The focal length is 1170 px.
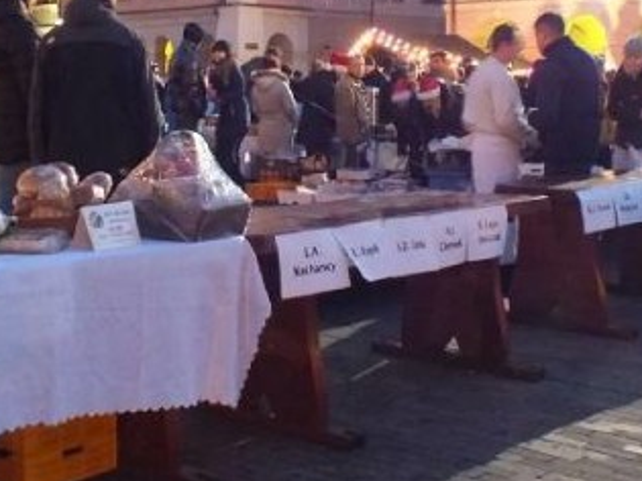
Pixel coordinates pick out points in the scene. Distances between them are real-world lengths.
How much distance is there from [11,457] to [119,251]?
38.2 inches

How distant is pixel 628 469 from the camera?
476 cm

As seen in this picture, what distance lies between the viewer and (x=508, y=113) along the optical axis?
764cm

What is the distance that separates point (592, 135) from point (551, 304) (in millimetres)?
1251

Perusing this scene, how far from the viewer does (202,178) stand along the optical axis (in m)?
4.23

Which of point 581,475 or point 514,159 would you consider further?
point 514,159

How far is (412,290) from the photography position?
21.1ft

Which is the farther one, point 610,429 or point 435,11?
point 435,11

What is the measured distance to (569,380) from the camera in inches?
240

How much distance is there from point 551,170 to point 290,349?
11.6ft

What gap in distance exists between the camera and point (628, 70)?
10520mm

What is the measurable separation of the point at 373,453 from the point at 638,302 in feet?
12.3

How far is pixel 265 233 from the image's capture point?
4.74 m

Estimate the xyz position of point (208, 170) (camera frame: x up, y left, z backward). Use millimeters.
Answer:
(260, 413, -4286)

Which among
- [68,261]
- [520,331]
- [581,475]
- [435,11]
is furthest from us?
[435,11]

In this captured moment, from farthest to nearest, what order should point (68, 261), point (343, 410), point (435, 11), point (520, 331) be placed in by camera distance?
1. point (435, 11)
2. point (520, 331)
3. point (343, 410)
4. point (68, 261)

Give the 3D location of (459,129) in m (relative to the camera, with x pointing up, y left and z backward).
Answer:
(1.34, -1.66, -14.12)

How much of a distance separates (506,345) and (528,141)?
2.00m

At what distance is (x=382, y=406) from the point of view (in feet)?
18.4

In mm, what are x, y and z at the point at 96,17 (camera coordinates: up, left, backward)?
(1049, 1056, -5392)

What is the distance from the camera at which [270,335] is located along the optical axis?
16.7 feet

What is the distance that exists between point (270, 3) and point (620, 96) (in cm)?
3099

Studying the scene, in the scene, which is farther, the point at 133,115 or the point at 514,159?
the point at 514,159
